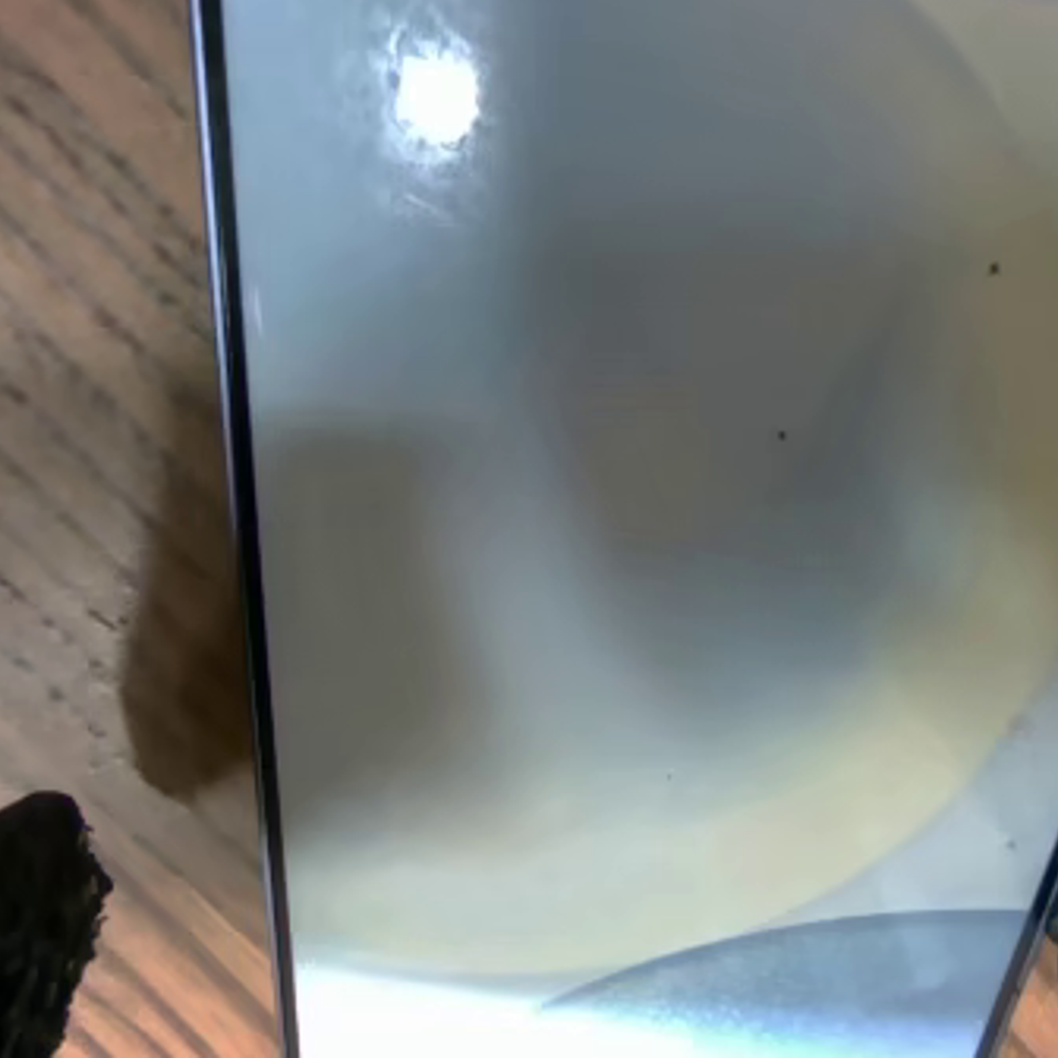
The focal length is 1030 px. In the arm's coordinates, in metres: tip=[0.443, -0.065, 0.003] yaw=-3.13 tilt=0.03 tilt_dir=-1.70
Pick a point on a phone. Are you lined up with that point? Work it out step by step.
Phone: pixel (593, 949)
Going straight down, the gripper lands at: (585, 794)
Gap right in the picture ≈ 0.001 m
Gap up in the picture ≈ -0.022 m
Picture right, in the arm's axes = (cos(yaw), sin(yaw)) = (cos(-3.13), sin(-3.13)) = (-1.000, -0.012)
Picture up, in the arm's axes = (-sin(yaw), cos(yaw)) = (0.012, -1.000)
Move = gap right · picture right + gap up · picture up = 0.001 · (-1.000, -0.012) + (-0.022) · (0.012, -1.000) = (-0.001, 0.022) m
Goal = tip + move = (0.443, -0.065) + (-0.001, 0.022) = (0.442, -0.043) m
Distance to move = √((-0.001)² + 0.022²) = 0.022 m
Lined up (within 0.02 m)? 0.022 ≥ 0.02, so no
